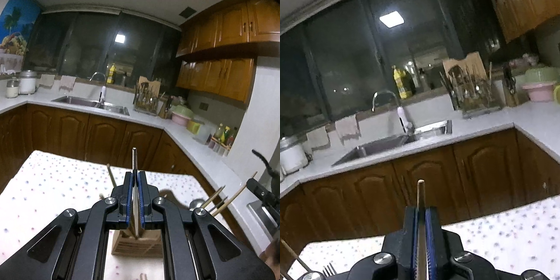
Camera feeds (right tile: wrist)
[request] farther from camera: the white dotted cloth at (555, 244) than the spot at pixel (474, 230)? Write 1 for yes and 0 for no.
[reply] 0
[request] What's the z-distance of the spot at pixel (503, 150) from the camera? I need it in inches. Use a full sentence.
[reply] The z-distance from the camera to the spot at pixel (503, 150) is 47.6 in.
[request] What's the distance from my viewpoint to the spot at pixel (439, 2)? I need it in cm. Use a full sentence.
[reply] The spot at pixel (439, 2) lies at roughly 170.8 cm from the camera.
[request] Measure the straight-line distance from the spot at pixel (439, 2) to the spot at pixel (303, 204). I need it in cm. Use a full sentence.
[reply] From the spot at pixel (439, 2) to the spot at pixel (303, 204) it is 191.2 cm.
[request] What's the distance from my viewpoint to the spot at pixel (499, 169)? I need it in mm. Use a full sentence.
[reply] The distance from the camera to the spot at pixel (499, 169) is 1239 mm.
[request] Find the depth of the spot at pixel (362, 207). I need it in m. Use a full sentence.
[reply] The spot at pixel (362, 207) is at a depth of 1.413 m.
